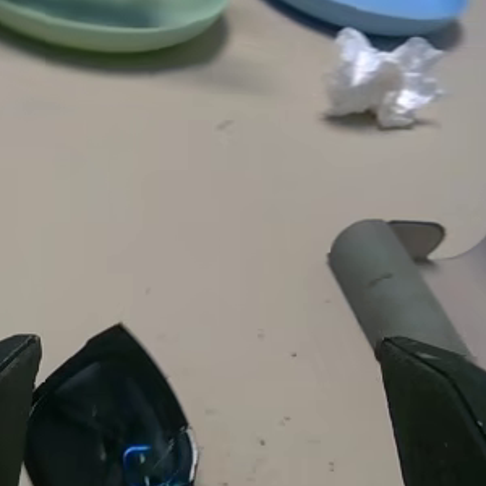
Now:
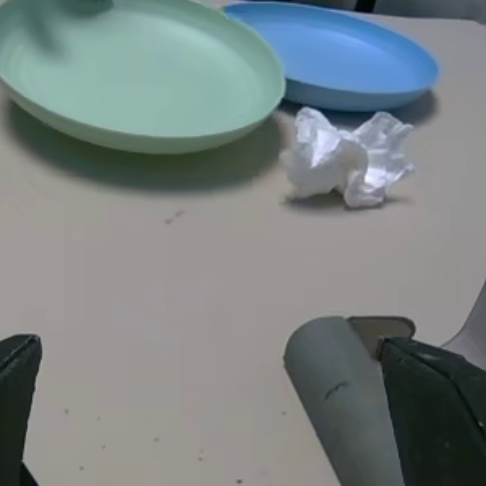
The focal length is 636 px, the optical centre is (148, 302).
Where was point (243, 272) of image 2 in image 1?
[289, 180]
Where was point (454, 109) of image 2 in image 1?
[481, 39]
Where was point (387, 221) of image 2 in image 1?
[419, 139]
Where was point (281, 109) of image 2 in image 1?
[317, 30]
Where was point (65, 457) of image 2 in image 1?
[147, 327]
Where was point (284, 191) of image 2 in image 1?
[323, 108]
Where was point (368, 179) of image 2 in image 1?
[401, 100]
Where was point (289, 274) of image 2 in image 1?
[329, 184]
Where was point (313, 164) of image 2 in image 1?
[354, 83]
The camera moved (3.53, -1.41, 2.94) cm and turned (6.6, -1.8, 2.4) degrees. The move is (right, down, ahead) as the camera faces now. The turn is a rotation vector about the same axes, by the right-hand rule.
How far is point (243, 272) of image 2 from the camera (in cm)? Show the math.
In image 1: (289, 180)
Lens distortion: small
Corrected for the turn = (289, 180) rotated by (-6.6, 1.8, -2.4) degrees = (304, 248)
Disparity in x = 304 - 243 = 61 px
Pixels from centre = 304 - 148 = 156 px
Depth = (focal length · move right - pixels from centre · move ahead) / disparity = (636 · 3.53 - 156 · 2.94) / 61 = (2245.08 - 458.64) / 61 = 1786.44 / 61 = 29.3 cm
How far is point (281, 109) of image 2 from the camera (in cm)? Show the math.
In image 1: (317, 30)
Lens distortion: small
Corrected for the turn = (317, 30) rotated by (-6.6, 1.8, -2.4) degrees = (321, 104)
Disparity in x = 321 - 281 = 40 px
Pixels from centre = 321 - 148 = 173 px
Depth = (focal length · move right - pixels from centre · move ahead) / disparity = (636 · 3.53 - 173 · 2.94) / 40 = (2245.08 - 508.62) / 40 = 1736.46 / 40 = 43.4 cm
